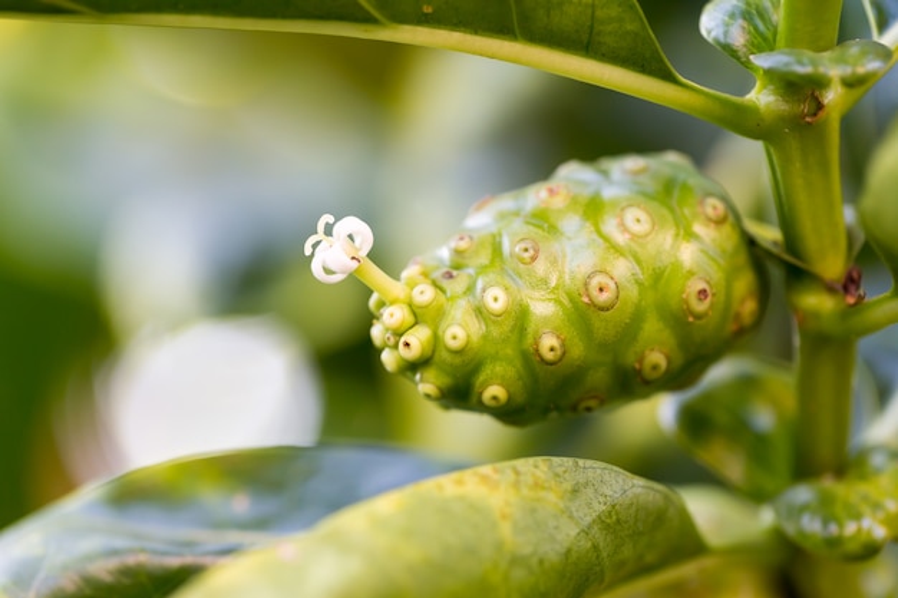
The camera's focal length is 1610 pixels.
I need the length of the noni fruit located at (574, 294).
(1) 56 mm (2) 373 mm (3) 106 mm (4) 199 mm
1

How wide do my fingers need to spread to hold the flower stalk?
10 mm

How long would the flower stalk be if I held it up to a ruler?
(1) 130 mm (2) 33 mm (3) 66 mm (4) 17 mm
4

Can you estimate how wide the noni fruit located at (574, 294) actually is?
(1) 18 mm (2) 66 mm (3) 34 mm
3

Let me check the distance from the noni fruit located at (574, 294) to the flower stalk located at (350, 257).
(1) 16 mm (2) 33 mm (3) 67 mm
2

